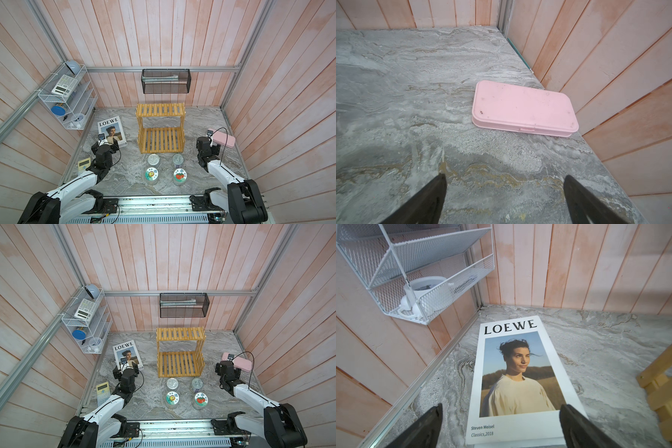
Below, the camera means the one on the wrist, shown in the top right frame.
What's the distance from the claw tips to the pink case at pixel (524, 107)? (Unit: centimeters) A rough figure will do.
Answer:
Around 16 centimetres.
